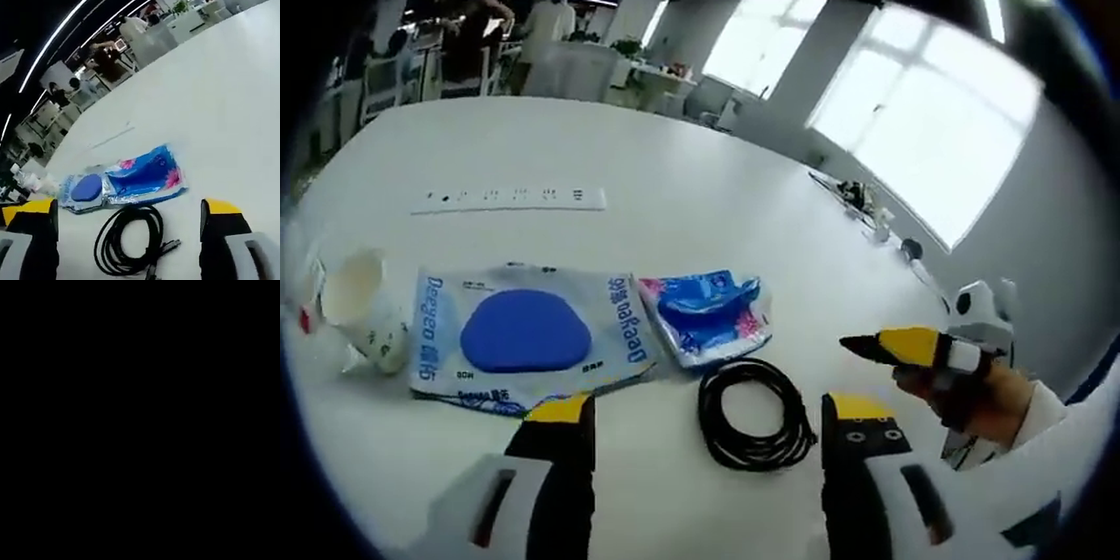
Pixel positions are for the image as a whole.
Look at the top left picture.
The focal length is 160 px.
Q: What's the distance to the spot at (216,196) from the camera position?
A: In camera coordinates, the spot at (216,196) has a depth of 17.2 centimetres.
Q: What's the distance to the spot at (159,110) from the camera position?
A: In camera coordinates, the spot at (159,110) has a depth of 41.4 centimetres.
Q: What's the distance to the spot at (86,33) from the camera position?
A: In camera coordinates, the spot at (86,33) has a depth of 463.9 centimetres.
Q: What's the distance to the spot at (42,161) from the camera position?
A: In camera coordinates, the spot at (42,161) has a depth of 425.1 centimetres.
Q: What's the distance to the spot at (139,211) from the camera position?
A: In camera coordinates, the spot at (139,211) has a depth of 21.8 centimetres.
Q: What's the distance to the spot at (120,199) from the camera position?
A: In camera coordinates, the spot at (120,199) has a depth of 24.9 centimetres.
